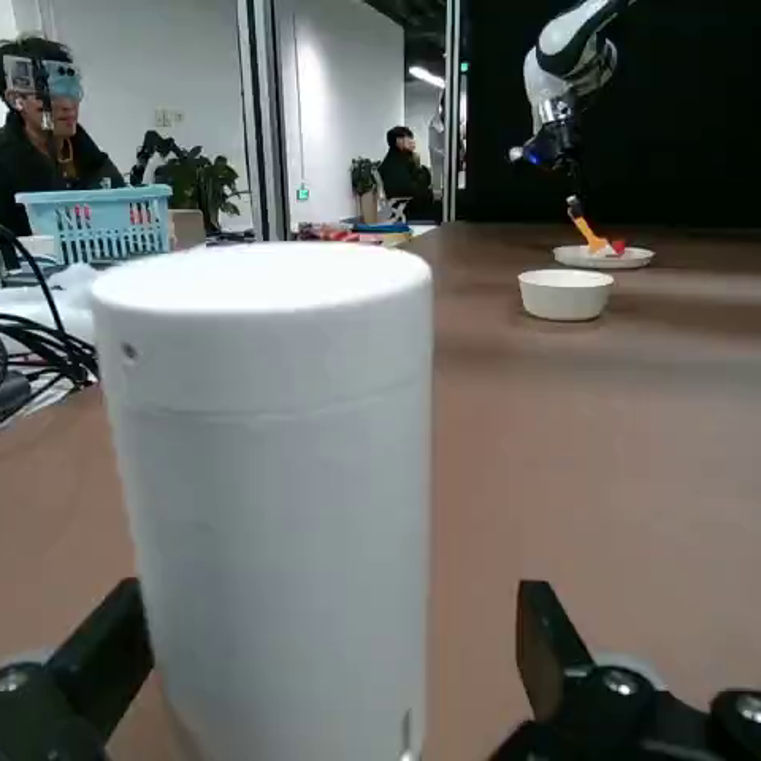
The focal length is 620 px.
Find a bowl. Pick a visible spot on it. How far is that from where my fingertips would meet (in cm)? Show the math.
Where the fingertips would meet: pixel (341, 588), depth ≈ 15.6 cm
Bowl: pixel (555, 294), depth ≈ 75.1 cm
Ahead = object depth - fingertip depth = 75.1 - 15.6 = 59.5 cm
Right of the fingertips ≈ 23.1 cm
Down from the fingertips ≈ -16.7 cm
Total distance = √(ahead² + right² + down²) = √(59.5² + 23.1² + (-16.7)²) = 66.0 cm
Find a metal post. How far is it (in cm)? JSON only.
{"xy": [263, 186], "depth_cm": 82.3}
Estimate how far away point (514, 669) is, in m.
0.249
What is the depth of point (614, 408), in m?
0.502
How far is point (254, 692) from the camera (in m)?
0.109
